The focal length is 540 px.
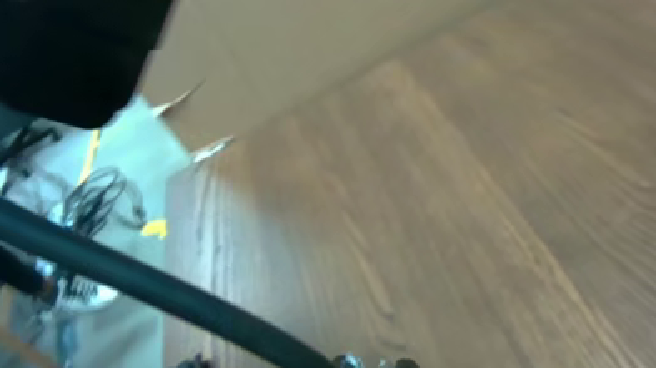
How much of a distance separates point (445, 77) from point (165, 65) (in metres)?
0.411

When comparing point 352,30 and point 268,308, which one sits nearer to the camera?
point 268,308

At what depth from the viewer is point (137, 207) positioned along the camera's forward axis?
8.904 feet

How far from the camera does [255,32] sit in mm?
826

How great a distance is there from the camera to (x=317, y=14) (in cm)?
83.1

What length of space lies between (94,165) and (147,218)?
881 mm

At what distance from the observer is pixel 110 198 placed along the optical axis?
9.467 ft

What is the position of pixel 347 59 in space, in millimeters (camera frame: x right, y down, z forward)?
(34, -203, 883)

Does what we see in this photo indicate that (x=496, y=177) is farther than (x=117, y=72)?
Yes

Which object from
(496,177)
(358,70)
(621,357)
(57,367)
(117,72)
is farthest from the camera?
(57,367)

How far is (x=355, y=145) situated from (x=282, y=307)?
0.259m

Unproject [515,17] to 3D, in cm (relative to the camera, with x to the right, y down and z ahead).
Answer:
(29.1, -25.8, 81.0)

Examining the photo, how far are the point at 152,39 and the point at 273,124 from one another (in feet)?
2.548

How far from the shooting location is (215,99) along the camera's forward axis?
0.874m

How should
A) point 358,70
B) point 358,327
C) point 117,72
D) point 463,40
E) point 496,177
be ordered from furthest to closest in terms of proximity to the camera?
point 358,70
point 463,40
point 496,177
point 358,327
point 117,72

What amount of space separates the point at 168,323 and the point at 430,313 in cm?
33.0

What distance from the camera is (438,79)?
2.565ft

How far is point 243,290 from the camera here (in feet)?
2.141

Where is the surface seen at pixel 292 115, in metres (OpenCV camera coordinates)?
(-0.055, -0.111, 0.890)

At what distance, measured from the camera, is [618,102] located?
59.2 cm

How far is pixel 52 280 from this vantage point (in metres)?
2.046

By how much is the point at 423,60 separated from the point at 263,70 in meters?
0.251

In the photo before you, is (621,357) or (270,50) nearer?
(621,357)
